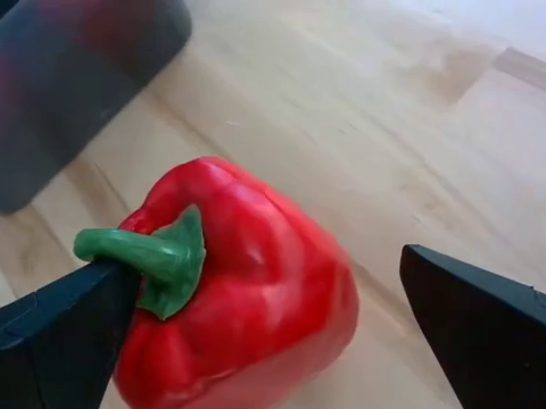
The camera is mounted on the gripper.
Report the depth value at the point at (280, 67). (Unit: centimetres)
The depth is 19.8 cm.

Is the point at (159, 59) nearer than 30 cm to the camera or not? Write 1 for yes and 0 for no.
1

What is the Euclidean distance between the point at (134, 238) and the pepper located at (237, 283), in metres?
Roughly 0.028 m.

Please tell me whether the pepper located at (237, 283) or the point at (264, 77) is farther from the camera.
The point at (264, 77), it's more distant.

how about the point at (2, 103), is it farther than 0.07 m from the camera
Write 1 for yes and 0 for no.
1

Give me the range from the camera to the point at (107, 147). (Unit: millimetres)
Maybe 214 mm.

